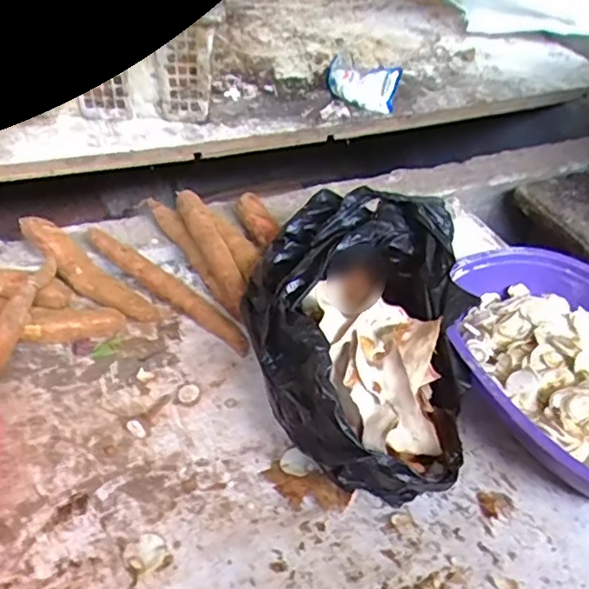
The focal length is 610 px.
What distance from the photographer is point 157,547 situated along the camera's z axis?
46.5 cm

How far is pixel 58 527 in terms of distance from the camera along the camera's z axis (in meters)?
0.477

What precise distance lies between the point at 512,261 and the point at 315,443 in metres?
0.316

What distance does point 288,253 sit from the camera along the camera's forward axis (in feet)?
2.031

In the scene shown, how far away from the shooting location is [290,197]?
82.7cm

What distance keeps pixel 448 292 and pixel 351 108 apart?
1.602 ft

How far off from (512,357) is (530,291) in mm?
104

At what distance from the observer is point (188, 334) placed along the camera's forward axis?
640 mm

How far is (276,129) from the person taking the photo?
0.914m

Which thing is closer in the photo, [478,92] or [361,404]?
[361,404]

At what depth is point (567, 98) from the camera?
3.481ft

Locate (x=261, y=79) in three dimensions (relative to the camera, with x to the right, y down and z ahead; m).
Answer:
(-0.056, -0.370, 1.043)

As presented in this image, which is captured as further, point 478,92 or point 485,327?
point 478,92

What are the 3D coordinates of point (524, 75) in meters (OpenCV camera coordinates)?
(0.422, -0.403, 1.112)

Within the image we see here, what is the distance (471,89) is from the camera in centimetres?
105.1

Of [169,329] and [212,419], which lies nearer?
[212,419]

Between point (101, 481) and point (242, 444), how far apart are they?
0.405 ft

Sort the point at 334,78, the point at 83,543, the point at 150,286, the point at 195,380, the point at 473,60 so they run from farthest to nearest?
1. the point at 473,60
2. the point at 334,78
3. the point at 150,286
4. the point at 195,380
5. the point at 83,543

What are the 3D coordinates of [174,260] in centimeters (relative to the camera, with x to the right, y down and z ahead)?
(-14.5, -4.1, 72.9)

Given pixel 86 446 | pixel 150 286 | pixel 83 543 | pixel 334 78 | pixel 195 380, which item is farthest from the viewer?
pixel 334 78

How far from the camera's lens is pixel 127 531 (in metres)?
0.476

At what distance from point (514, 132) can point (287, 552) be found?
3.050ft

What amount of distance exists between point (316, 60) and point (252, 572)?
0.924 m
